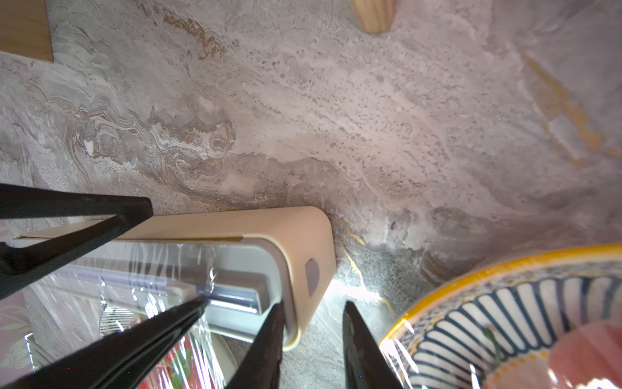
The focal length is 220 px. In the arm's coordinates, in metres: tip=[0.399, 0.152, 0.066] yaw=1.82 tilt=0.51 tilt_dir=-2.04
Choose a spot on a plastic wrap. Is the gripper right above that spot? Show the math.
Plastic wrap: pixel (521, 324)
Where the gripper would land: (345, 260)
Error right in the picture ≈ 0.088 m
Error up in the picture ≈ -0.010 m
Picture right, in the arm's axes = (cos(yaw), sin(yaw)) = (cos(1.82), sin(1.82)) = (-0.247, 0.969)
Picture up, in the arm's axes = (-sin(yaw), cos(yaw)) = (-0.969, -0.247)
Move = error right · picture right + error up · picture up = 0.088 · (-0.247, 0.969) + (-0.010) · (-0.969, -0.247) = (-0.012, 0.088) m
Goal = tip + move = (0.399, 0.152) + (-0.012, 0.088) = (0.387, 0.240) m
Distance to move = √((-0.012)² + 0.088²) = 0.089 m
Lined up (within 0.02 m)? 0.089 ≥ 0.02, so no
